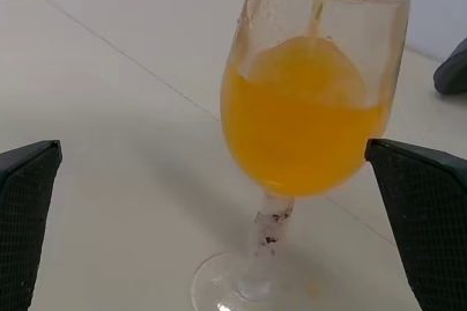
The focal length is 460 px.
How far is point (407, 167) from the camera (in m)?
0.089
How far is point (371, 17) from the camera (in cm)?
16.2
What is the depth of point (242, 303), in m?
0.248
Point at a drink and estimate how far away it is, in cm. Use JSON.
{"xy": [296, 115], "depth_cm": 17.0}
